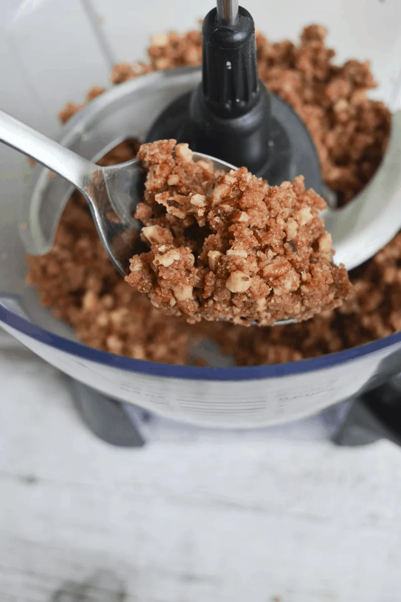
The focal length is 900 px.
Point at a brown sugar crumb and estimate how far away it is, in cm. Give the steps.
Location: (232, 244)
Endpoints: (145, 202), (347, 295)
Span in pixels = sqrt((347 - 145)^2 + (295 - 202)^2) = 222 px
Actual span ≈ 6.5 cm
Distance = focal length * actual span / span in pixels = 900 * 6.5 / 222 = 26.4 cm
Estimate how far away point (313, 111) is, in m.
0.353
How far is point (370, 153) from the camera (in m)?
0.356
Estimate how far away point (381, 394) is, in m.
0.326
